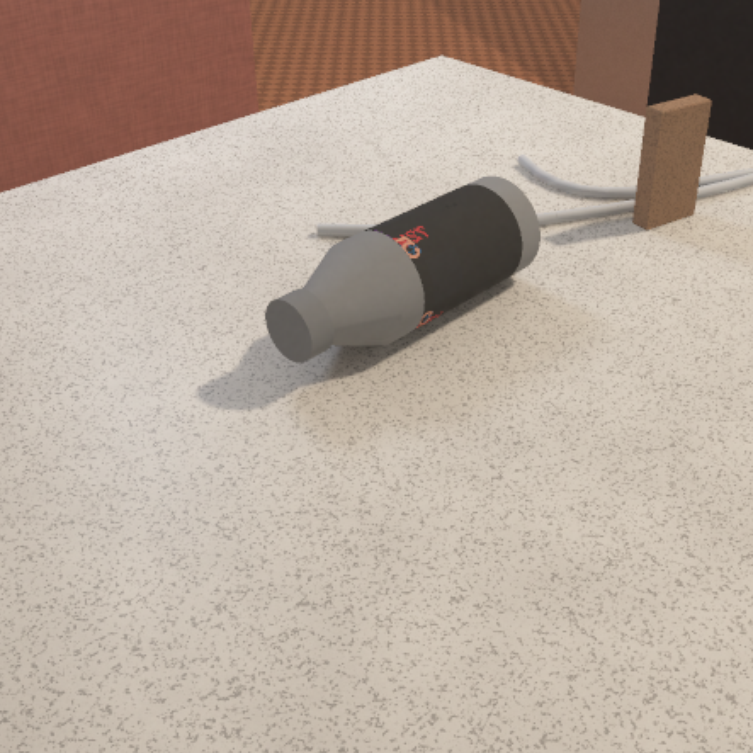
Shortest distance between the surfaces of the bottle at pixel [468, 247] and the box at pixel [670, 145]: 10 cm
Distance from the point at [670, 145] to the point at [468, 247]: 16 cm
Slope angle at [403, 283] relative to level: 61°
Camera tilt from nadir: 56°
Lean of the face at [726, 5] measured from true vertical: 0°
